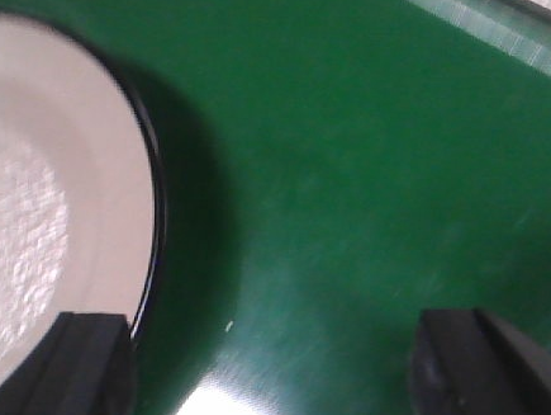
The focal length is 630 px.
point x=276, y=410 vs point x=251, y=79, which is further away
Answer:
point x=251, y=79
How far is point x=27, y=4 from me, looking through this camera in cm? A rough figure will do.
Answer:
33 cm
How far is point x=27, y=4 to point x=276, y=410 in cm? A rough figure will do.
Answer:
25 cm
